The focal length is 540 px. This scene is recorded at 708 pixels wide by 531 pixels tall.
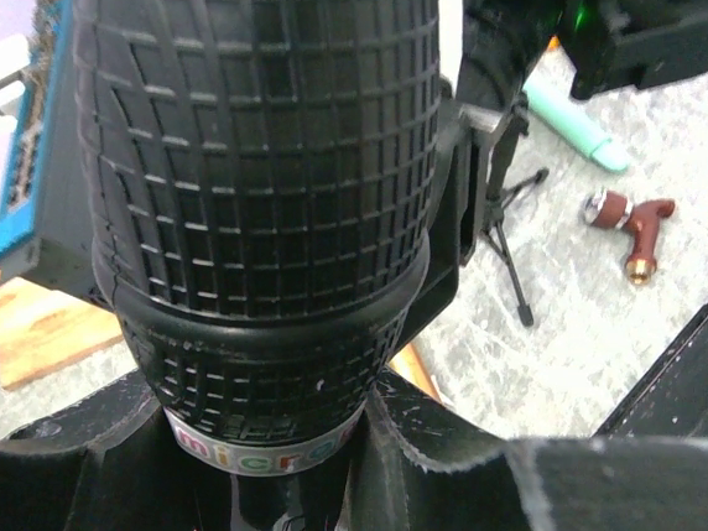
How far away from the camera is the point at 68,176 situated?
310 millimetres

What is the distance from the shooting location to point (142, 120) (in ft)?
0.174

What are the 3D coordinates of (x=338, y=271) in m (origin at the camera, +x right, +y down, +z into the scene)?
(-0.002, 0.001, 0.065)

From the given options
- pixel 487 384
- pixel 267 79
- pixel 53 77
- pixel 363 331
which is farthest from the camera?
pixel 487 384

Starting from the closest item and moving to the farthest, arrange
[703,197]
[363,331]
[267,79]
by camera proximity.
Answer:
[267,79] < [363,331] < [703,197]

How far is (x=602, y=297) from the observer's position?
557 mm

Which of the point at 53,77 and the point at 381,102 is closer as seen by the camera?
the point at 381,102

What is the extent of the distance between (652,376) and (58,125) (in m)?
0.534

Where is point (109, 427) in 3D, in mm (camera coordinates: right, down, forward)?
(-35, 24, 74)

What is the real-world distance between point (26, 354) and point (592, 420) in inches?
22.33

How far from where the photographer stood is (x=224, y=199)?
56 millimetres

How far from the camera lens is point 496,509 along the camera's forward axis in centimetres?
3.9

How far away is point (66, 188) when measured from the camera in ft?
0.998

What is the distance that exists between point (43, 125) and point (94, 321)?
0.974 feet

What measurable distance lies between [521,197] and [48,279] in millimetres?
499

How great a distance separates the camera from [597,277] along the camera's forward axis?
1.864ft

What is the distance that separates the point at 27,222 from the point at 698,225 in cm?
62.5

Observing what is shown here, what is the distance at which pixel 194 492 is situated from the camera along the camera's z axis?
0.103 m

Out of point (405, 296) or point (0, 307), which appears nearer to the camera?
point (405, 296)

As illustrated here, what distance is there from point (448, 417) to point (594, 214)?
1.815ft

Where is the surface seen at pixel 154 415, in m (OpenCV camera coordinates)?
(-0.032, 0.024, 0.082)

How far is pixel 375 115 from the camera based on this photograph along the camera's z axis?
58mm
